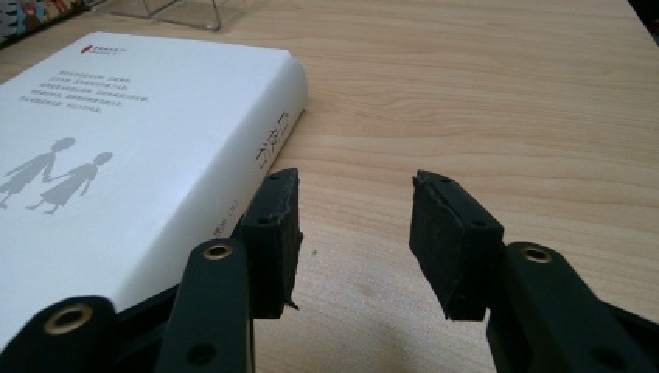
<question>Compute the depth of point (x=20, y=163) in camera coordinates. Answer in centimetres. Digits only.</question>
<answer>13.7</answer>
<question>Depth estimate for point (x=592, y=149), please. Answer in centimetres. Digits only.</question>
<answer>18.4</answer>
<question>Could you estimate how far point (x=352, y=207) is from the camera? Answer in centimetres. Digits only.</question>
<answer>16.4</answer>
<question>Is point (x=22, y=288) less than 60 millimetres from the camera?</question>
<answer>no</answer>
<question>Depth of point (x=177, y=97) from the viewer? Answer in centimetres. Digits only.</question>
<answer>16.5</answer>
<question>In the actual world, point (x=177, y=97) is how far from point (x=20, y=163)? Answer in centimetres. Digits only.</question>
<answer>6.8</answer>
